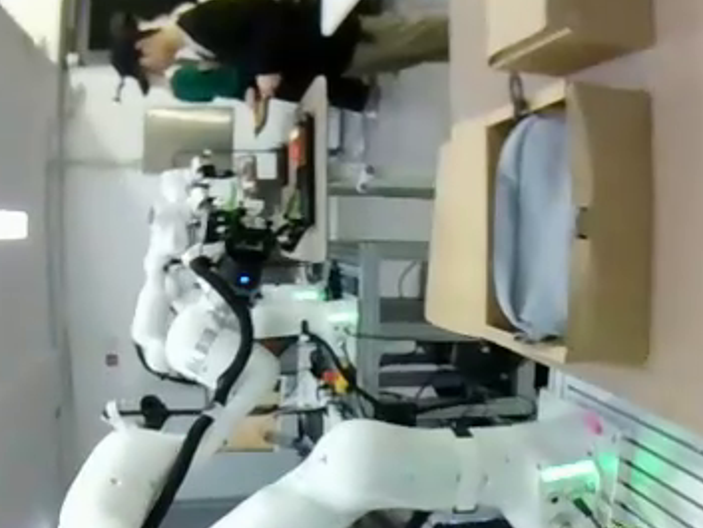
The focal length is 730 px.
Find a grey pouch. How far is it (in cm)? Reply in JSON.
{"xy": [532, 242], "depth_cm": 64.1}
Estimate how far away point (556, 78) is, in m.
0.736
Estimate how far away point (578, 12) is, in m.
0.543
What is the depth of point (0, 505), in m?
3.811
